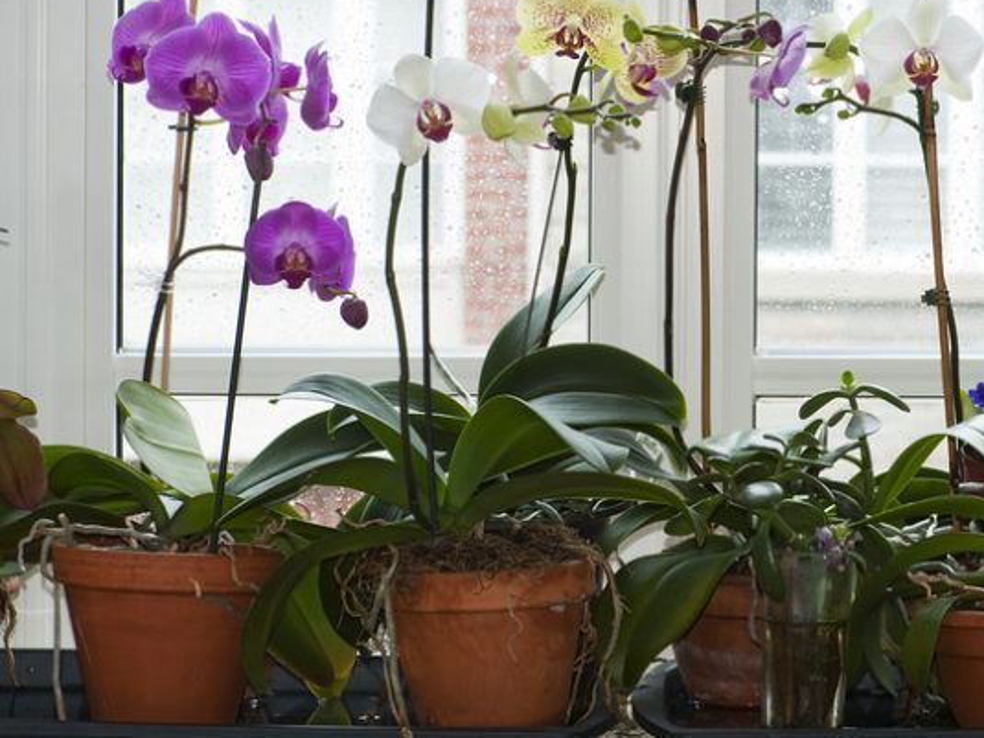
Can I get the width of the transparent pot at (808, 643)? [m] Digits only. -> 0.048
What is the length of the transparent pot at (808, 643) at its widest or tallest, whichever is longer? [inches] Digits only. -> 4.3
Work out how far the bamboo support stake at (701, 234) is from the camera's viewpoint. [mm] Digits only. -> 1687
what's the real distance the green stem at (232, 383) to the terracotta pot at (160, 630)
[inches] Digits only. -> 6.2
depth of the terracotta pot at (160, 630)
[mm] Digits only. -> 1433
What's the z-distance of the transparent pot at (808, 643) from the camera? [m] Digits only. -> 1.445
